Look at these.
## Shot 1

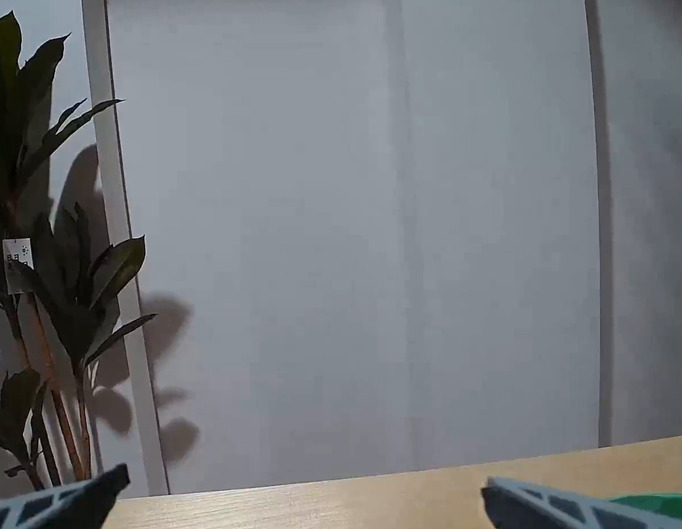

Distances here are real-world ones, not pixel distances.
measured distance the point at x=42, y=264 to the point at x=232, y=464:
82 centimeters
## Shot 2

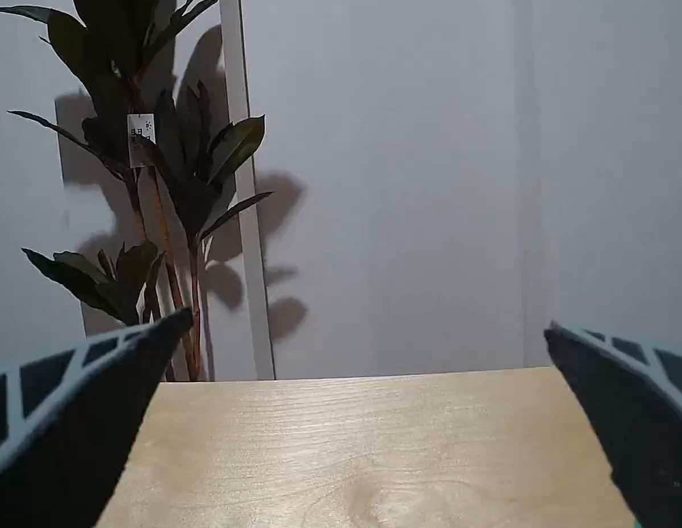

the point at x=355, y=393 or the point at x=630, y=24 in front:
the point at x=355, y=393
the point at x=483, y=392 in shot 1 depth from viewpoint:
152 centimeters
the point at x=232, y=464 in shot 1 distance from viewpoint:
164 centimeters
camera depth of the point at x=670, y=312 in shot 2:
146 centimeters
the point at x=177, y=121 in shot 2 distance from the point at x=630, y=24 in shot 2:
118 centimeters
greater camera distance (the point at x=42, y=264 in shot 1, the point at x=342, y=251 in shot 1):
the point at x=342, y=251 in shot 1
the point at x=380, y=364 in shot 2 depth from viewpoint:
177 centimeters
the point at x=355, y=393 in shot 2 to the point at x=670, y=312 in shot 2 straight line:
129 centimeters
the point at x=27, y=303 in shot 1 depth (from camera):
125 centimeters
